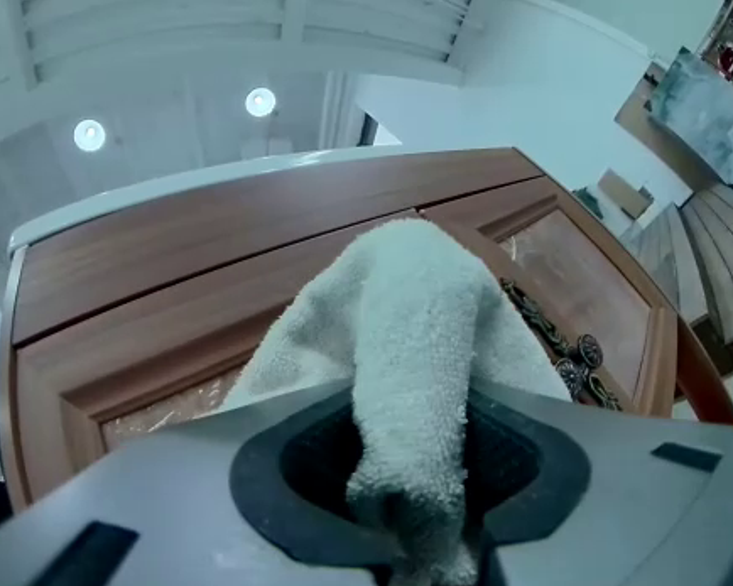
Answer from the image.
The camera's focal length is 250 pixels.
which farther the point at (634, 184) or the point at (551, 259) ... the point at (634, 184)
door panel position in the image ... (184, 291)
